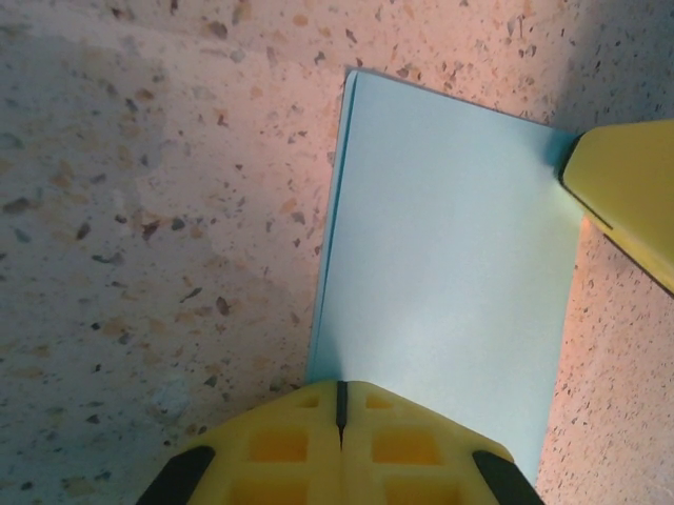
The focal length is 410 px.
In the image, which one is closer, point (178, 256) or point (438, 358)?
point (178, 256)

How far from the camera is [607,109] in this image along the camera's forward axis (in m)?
0.12

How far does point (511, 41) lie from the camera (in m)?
0.10

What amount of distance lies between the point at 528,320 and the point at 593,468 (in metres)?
0.13

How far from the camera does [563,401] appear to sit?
162 mm

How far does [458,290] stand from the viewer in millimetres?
108

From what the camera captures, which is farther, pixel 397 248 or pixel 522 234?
pixel 522 234

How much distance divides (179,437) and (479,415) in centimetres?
9.4

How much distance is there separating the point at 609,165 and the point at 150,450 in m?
0.12

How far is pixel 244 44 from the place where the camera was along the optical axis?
2.53 inches

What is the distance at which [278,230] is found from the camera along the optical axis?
0.249ft

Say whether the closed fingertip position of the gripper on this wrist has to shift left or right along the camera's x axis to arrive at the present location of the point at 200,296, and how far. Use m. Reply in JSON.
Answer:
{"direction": "left", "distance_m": 0.025}

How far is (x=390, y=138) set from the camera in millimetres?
84

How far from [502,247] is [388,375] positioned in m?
0.05

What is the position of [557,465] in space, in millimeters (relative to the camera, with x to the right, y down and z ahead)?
(95, 92, 175)

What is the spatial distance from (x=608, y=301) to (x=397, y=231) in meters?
0.12

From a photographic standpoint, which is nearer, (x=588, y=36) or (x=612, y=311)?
(x=588, y=36)

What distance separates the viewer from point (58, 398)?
63 mm

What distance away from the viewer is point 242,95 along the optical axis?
0.07 meters

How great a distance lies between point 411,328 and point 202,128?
6.7cm

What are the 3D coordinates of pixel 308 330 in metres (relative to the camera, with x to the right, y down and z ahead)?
(-0.006, 0.016, 0.085)

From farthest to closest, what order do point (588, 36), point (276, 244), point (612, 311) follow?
point (612, 311)
point (588, 36)
point (276, 244)

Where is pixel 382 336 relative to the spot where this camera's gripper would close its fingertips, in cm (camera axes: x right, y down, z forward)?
(1.0, -1.4, 0.4)

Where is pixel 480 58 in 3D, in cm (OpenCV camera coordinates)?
(3.2, -4.4, 9.2)

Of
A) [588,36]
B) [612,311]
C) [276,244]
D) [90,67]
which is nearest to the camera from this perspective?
[90,67]

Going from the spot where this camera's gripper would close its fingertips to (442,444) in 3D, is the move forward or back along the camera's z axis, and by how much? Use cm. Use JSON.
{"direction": "back", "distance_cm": 2.9}

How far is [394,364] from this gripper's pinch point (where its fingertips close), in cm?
1.7
